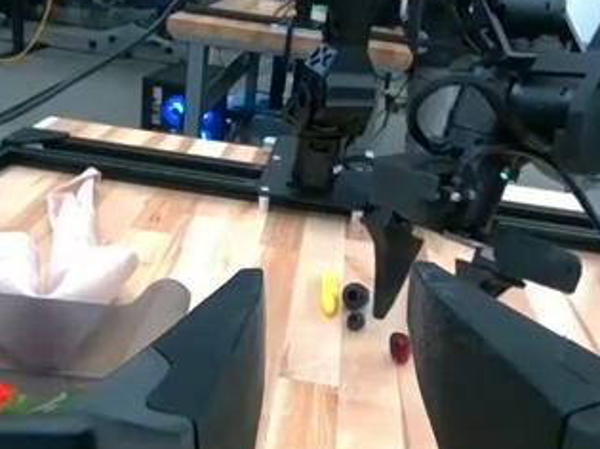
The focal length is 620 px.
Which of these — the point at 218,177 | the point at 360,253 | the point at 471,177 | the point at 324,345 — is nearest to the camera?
the point at 471,177

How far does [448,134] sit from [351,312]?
0.176 meters

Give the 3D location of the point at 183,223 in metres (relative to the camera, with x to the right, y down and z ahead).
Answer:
(-0.122, -0.001, 0.644)

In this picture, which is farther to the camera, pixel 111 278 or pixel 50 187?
pixel 50 187

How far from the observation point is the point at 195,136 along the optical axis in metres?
2.151

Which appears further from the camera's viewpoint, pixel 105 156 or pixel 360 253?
pixel 105 156

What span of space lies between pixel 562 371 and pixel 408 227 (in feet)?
1.389

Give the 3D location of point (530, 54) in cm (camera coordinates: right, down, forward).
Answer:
(15.1, -11.3, 40.5)

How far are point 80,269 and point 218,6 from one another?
1885 mm

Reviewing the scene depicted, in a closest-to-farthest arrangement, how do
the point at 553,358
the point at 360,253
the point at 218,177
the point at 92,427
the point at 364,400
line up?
the point at 92,427 < the point at 553,358 < the point at 364,400 < the point at 360,253 < the point at 218,177

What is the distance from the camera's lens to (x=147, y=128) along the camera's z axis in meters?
2.580

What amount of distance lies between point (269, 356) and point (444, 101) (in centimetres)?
23.7

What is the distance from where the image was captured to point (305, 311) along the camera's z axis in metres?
0.533

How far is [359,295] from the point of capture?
1.749ft

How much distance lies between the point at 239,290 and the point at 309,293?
0.463 m

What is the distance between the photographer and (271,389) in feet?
1.435

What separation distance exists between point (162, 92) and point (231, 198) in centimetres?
194.3

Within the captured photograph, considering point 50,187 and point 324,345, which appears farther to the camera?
point 50,187

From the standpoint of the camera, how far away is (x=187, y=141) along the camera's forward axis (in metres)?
0.863

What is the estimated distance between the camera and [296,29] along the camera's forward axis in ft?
6.229

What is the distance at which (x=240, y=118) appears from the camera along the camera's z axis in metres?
3.102

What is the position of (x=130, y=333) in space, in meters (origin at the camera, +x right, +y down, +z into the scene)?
(-0.113, 0.072, 0.410)

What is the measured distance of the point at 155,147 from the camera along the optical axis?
0.817 metres
